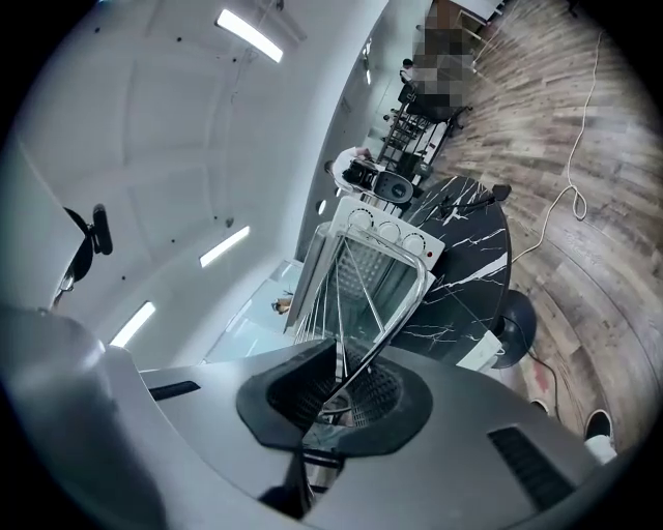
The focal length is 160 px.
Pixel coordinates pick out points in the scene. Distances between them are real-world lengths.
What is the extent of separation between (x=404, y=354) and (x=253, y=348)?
127.55 inches

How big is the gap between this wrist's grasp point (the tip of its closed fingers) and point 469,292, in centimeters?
25.4

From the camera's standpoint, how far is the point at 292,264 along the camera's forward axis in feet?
14.324

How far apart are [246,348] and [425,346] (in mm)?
3168

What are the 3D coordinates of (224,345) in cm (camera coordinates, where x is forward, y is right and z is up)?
(231.0, -211.2, -150.0)

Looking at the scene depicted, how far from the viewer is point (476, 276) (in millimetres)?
216

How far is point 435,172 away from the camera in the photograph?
216.1 cm

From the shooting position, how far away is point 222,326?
2.532 meters

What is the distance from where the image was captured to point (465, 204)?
300mm

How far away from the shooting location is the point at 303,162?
295.8 cm

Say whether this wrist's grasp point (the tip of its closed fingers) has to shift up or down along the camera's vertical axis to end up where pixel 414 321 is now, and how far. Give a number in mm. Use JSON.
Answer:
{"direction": "down", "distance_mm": 84}

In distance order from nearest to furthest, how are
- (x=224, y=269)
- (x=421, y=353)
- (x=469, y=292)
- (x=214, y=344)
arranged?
(x=469, y=292) → (x=421, y=353) → (x=214, y=344) → (x=224, y=269)

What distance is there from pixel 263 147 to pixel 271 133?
347mm

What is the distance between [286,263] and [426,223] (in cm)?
419.1

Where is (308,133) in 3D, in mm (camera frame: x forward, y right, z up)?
(2564, -617, 2631)

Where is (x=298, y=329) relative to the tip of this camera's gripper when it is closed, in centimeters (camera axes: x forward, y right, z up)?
(32.5, -11.1, -14.0)

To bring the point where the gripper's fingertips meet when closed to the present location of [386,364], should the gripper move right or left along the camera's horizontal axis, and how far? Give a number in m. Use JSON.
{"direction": "right", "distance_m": 0.031}

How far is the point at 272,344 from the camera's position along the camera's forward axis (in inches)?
103.21

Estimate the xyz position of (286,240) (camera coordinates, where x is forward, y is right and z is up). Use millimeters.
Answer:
(4200, -1461, 651)

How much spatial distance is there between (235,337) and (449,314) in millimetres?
3369

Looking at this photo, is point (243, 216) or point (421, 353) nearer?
point (421, 353)

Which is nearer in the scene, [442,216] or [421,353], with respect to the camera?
[421,353]

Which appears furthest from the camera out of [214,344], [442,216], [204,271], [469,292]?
[204,271]

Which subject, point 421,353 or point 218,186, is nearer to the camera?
point 421,353

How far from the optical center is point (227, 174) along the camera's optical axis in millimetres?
2456

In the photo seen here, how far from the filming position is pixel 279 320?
2.984 m

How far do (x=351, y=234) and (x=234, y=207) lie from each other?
383.4 centimetres
